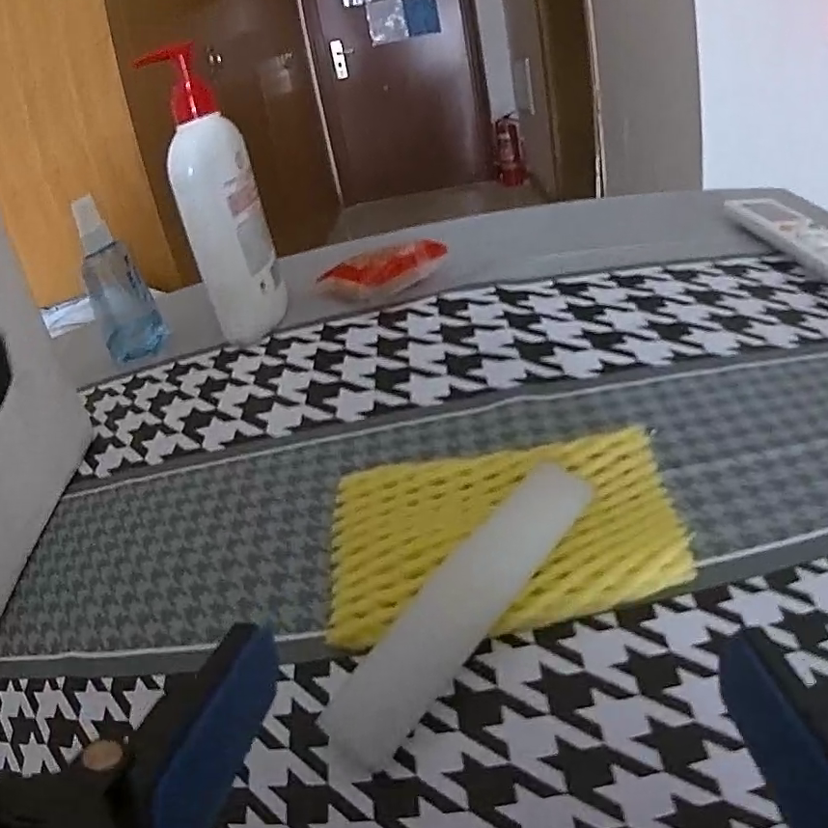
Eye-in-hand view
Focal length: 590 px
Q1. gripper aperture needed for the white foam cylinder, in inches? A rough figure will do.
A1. approximately 1 inch

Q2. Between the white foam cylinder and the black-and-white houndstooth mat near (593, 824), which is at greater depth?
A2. the white foam cylinder

